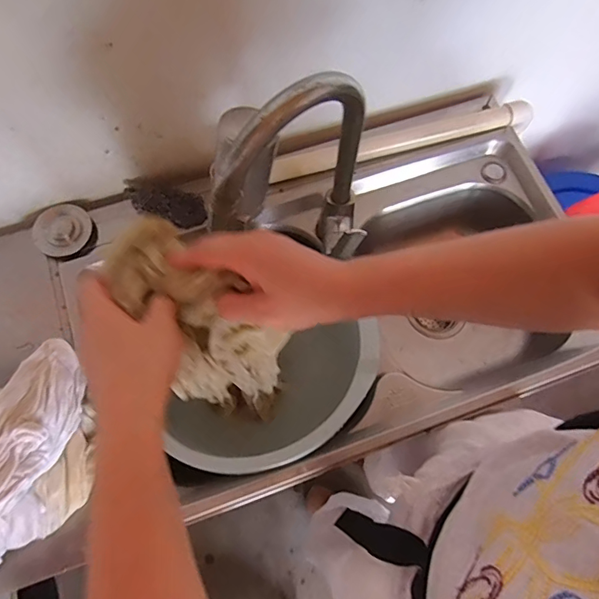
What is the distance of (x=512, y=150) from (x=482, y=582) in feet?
2.264

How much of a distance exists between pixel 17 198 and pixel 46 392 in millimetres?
306

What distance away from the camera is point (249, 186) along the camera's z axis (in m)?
0.468

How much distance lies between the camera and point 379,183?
0.764 meters

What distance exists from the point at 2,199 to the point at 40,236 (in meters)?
0.069

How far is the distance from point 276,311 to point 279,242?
0.054 m

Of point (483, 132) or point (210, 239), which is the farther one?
point (483, 132)

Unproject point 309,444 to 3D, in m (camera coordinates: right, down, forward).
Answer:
(0.013, 0.190, 0.611)

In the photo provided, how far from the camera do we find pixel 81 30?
0.487m

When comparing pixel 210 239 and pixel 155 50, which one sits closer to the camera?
pixel 210 239

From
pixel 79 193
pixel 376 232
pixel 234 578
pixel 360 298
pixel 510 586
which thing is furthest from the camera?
pixel 234 578

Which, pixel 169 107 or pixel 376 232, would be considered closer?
pixel 169 107

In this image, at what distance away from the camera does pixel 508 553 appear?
254 mm

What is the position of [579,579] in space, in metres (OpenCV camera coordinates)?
(0.127, 0.127, 0.212)

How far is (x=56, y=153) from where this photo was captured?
0.622m

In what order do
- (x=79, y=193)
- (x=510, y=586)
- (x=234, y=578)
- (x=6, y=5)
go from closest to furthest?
(x=510, y=586) < (x=6, y=5) < (x=79, y=193) < (x=234, y=578)

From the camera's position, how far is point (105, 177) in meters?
0.689

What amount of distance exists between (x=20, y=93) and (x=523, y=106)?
0.712m

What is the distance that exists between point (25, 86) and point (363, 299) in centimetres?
46.2

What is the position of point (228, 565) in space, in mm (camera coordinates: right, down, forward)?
(-188, 706, 1241)

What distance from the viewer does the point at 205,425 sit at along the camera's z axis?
73.5cm

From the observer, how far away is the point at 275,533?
125.4 cm

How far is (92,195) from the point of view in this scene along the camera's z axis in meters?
0.711
